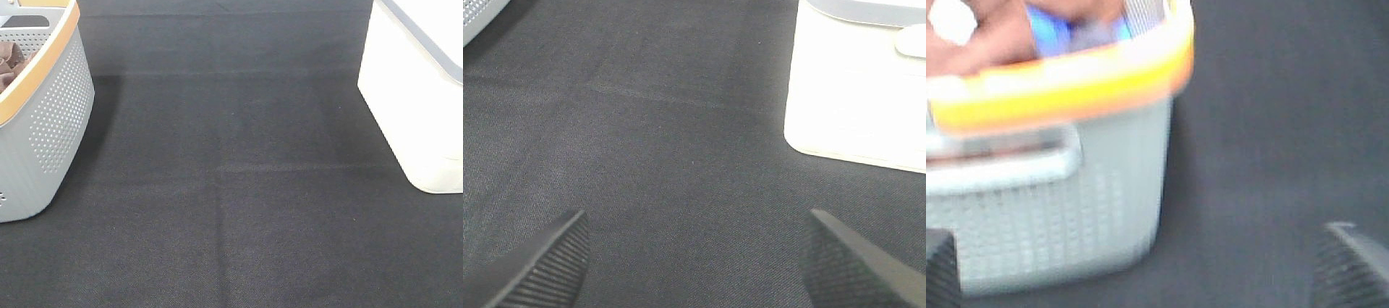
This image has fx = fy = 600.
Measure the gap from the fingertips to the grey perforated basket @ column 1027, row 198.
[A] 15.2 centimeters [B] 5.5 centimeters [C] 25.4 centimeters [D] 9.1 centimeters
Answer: [C] 25.4 centimeters
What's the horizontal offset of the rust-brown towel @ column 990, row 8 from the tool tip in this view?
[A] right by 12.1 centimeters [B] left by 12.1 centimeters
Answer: [B] left by 12.1 centimeters
